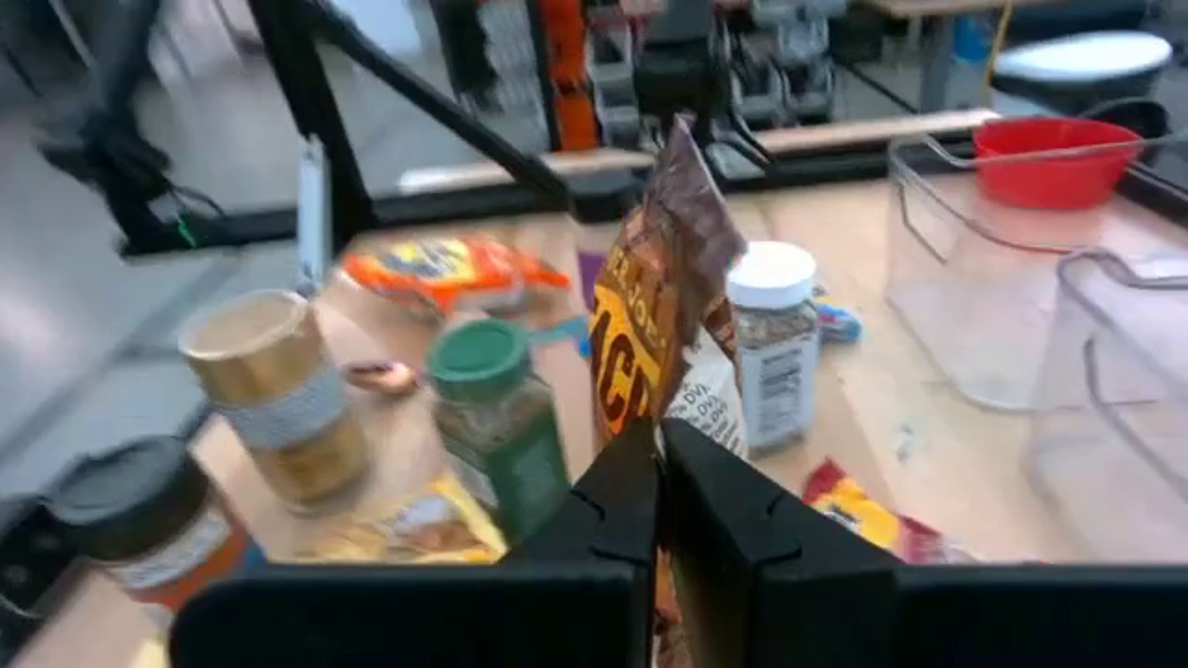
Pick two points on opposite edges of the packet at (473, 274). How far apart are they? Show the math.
Physical size ≈ 16.1 cm
Opposite edges: (356, 283), (556, 269)
Apparent size = √((556 - 356)² + (283 - 269)²) = 200 px
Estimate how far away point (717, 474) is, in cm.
7.9
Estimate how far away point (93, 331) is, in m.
2.363
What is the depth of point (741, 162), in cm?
62.0
